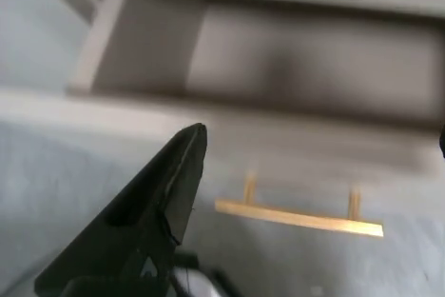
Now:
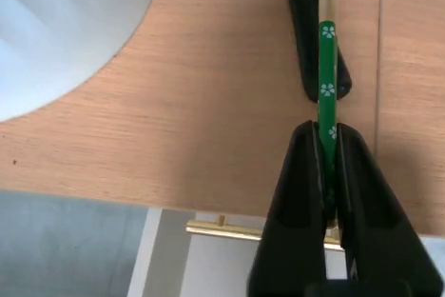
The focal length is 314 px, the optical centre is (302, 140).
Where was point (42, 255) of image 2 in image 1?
[16, 186]
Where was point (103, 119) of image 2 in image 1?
out of view
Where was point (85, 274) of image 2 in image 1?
[63, 210]
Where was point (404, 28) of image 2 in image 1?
out of view
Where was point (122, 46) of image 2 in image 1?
out of view
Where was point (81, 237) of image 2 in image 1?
[62, 168]
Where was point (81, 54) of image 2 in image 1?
out of view
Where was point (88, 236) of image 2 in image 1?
[70, 167]
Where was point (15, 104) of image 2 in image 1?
out of view
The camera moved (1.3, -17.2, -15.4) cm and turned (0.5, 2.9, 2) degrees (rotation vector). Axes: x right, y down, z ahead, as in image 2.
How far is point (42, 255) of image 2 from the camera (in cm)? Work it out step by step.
In image 1: (16, 186)
Lens distortion: small
Without the rotation = (16, 186) rotated by (-0.5, -2.9, -2) degrees = (-13, 202)
Parallax in x = -13 - 42 = -55 px
Pixels from centre = -13 - 302 = -315 px
Depth = (focal length * move right - pixels from centre * move ahead) / parallax = (314 * 1.3 - (-315) * (-15.4)) / (-55) = (408.2 - 4851) / (-55) = -4442.8 / (-55) = 80.8 cm
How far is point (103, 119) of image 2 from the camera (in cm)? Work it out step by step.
In image 1: out of view, so can't triangulate
Depth ~ 13.3 cm
